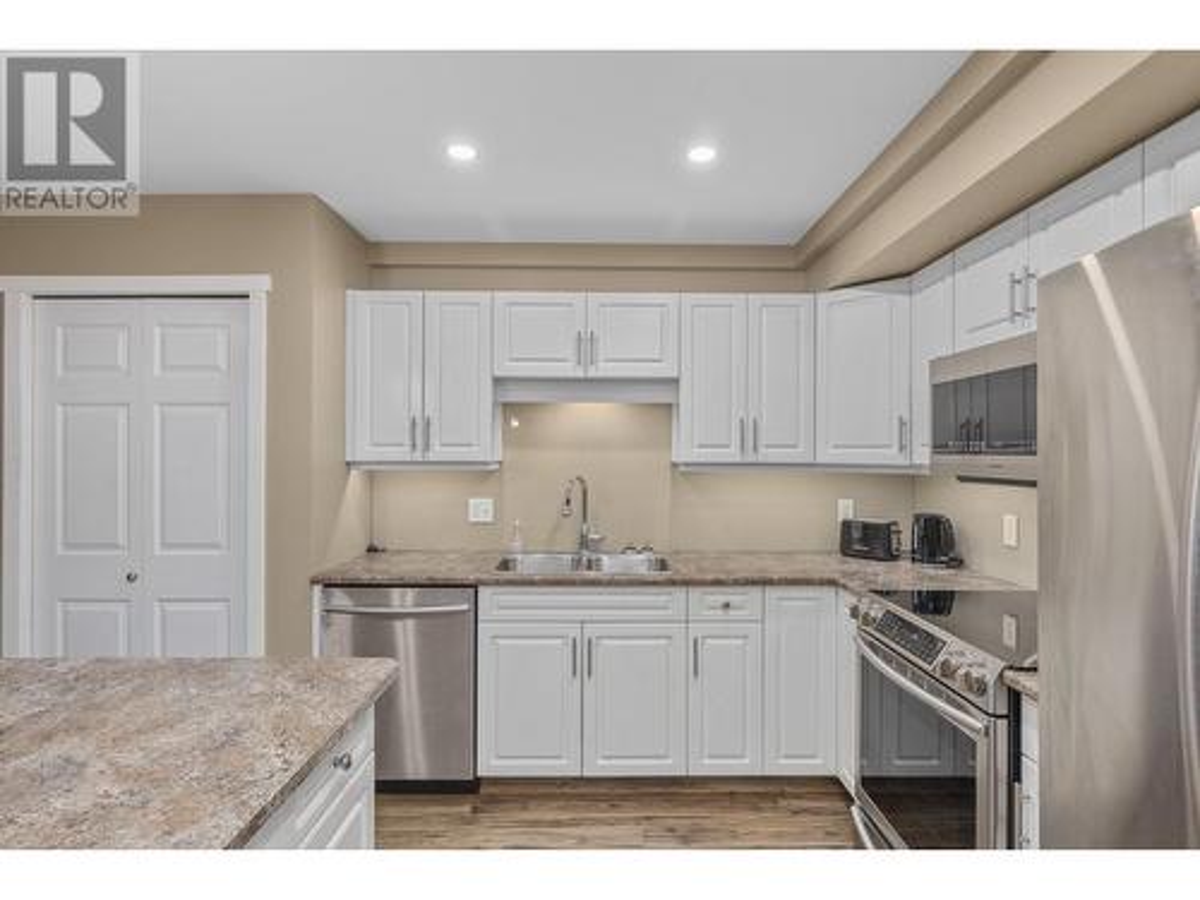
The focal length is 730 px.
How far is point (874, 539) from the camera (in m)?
3.409
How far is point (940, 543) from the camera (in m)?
3.207
